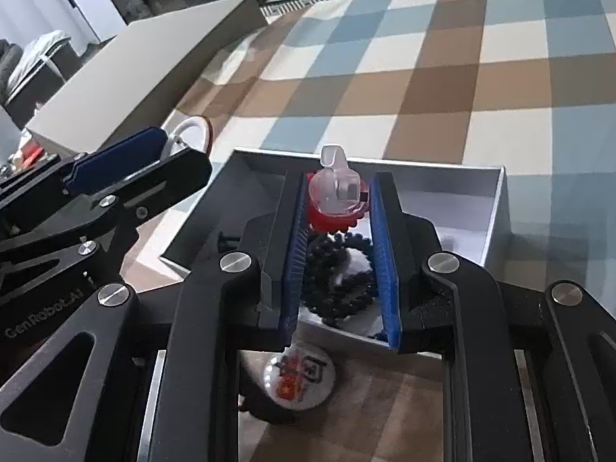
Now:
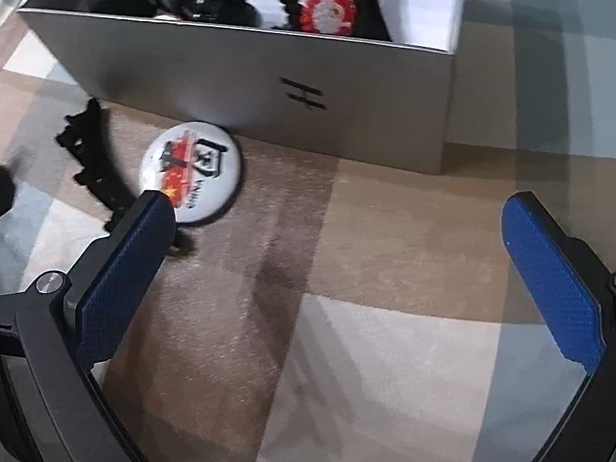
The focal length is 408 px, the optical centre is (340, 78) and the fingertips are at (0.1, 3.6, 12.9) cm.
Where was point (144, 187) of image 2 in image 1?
[267, 385]
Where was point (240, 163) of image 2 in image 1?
[336, 373]
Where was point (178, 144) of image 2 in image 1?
[291, 358]
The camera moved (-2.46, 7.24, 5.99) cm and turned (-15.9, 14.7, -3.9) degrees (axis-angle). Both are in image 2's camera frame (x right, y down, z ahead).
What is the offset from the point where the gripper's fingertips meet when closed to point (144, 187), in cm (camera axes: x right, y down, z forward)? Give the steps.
Match in image 1: (267, 385)
Lens distortion: too large to triangulate
Depth by eye ≈ 14.3 cm
Right of the camera ≈ -7.7 cm
Down from the camera ≈ 4.3 cm
Offset = (right, down, depth) - fingertips = (-7.7, 4.3, 14.3) - (0.1, 3.6, 12.9) = (-7.8, 0.7, 1.4) cm
Between the fingers? no
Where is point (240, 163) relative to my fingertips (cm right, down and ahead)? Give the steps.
Match in image 1: (336, 373)
Lens distortion: too large to triangulate
Depth by eye ≈ 14.9 cm
Right of the camera ≈ -3.8 cm
Down from the camera ≈ 3.3 cm
Offset = (right, down, depth) - fingertips = (-3.8, 3.3, 14.9) - (0.1, 3.6, 12.9) = (-3.9, -0.3, 2.0) cm
Between the fingers? no
